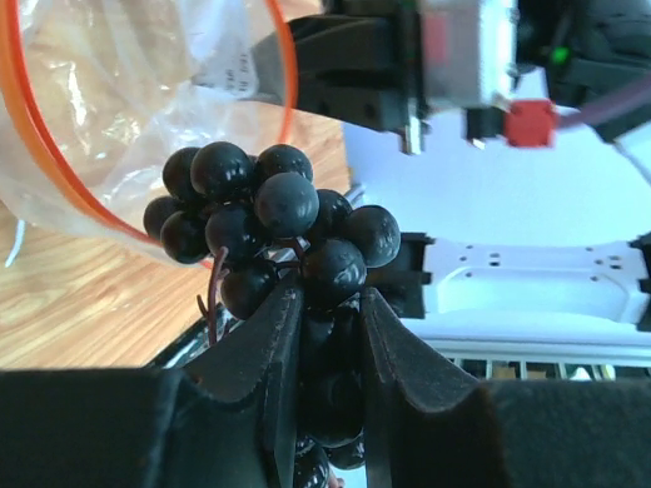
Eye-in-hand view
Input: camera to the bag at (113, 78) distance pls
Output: roughly 30.0cm
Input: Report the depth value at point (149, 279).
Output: roughly 33.2cm
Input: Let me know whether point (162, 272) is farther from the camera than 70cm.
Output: nope
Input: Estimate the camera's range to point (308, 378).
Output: roughly 12.3cm
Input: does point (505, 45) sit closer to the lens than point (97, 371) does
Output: nope
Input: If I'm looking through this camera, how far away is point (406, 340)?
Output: roughly 9.8cm
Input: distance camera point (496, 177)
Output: roughly 76.0cm
